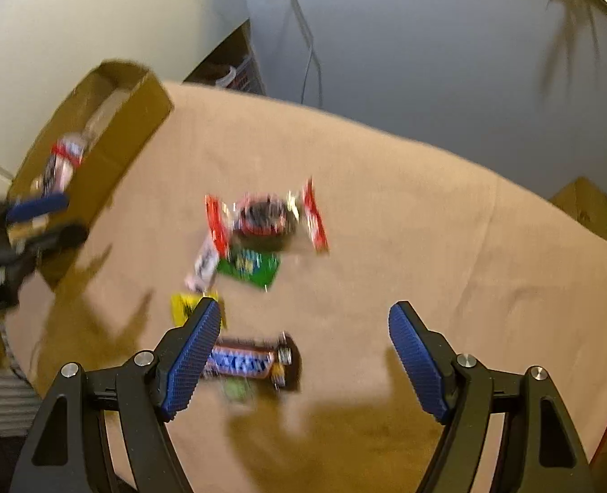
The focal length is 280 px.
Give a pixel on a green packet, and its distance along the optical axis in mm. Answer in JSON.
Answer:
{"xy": [251, 266], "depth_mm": 199}

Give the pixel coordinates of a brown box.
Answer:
(579,208)

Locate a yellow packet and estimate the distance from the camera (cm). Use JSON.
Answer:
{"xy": [181, 307], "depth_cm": 20.0}

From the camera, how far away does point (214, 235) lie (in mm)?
194

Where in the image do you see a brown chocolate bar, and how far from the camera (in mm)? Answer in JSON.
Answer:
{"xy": [251, 360], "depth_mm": 169}

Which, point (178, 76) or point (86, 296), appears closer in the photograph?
point (86, 296)

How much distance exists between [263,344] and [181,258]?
101 millimetres

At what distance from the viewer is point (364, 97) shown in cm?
65.0

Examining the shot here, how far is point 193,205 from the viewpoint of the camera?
9.02 inches

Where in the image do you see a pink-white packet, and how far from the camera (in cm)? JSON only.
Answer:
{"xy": [206, 262], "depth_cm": 21.0}

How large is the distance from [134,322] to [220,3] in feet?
2.13

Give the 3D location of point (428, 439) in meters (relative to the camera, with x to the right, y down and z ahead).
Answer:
(0.090, 0.141, 0.151)

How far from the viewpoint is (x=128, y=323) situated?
20.6cm

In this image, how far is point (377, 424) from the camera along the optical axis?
163 mm

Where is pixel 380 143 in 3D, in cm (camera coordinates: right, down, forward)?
(6.7, -8.9, 22.4)

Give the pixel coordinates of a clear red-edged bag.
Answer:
[265, 216]

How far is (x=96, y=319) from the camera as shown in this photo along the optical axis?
0.690 feet

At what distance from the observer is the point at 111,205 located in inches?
9.62

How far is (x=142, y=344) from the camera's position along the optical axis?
199 millimetres

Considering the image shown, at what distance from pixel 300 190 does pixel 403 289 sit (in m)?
0.11

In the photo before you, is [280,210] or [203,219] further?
[203,219]

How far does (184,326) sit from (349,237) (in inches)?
5.57
